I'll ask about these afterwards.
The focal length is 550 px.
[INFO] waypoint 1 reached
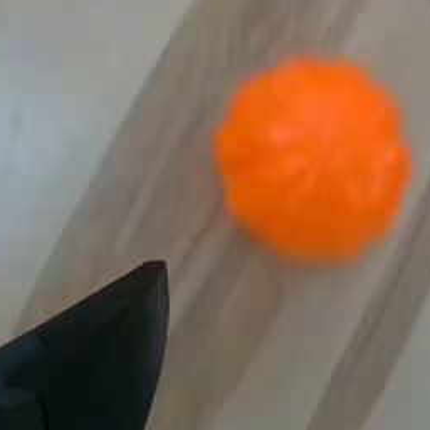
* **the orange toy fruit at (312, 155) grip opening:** 5.0 centimeters.
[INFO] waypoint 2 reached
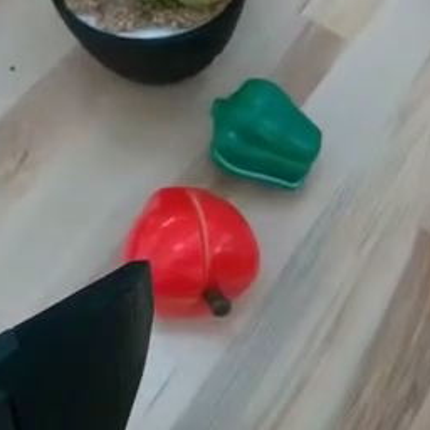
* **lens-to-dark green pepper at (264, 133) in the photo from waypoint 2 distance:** 26.0 centimeters.
